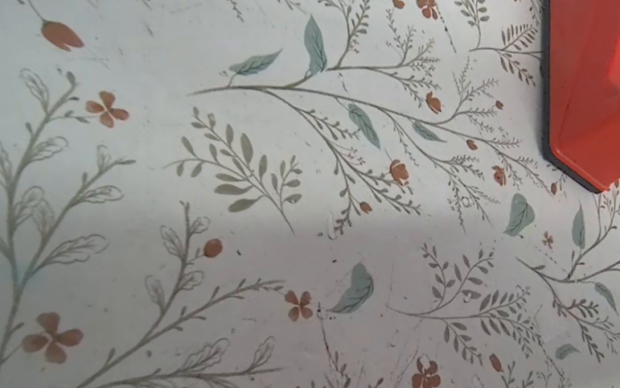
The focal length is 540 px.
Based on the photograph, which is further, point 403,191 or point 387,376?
point 403,191

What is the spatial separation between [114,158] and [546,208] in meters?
0.244

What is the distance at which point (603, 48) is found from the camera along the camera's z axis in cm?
32.8

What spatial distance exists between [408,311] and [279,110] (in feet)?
0.328

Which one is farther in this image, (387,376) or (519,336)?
(519,336)

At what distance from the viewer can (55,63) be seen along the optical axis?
206 mm

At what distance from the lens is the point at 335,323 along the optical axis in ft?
0.721

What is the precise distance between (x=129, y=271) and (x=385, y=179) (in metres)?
0.123

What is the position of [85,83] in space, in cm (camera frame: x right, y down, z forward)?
(-7.3, -3.3, 20.8)

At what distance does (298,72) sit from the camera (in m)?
0.258

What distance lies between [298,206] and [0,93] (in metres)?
0.103

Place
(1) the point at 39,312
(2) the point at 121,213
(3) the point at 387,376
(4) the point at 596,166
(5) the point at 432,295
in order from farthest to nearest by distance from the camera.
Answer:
(4) the point at 596,166, (5) the point at 432,295, (3) the point at 387,376, (2) the point at 121,213, (1) the point at 39,312

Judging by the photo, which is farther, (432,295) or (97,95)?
(432,295)

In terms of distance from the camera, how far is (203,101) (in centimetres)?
22.8

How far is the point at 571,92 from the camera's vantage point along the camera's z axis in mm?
336

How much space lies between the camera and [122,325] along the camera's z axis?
0.599 ft

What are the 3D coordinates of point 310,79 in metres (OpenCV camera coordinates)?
(0.002, -0.047, 0.260)

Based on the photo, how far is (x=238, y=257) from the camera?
0.691 ft

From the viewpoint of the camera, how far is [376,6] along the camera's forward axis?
30.2 cm

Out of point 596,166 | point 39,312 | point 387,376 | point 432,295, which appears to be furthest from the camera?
point 596,166

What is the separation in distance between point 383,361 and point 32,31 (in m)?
0.167

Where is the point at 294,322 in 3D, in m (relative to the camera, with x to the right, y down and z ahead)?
(-0.005, 0.048, 0.211)

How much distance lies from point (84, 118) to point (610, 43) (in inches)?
11.60
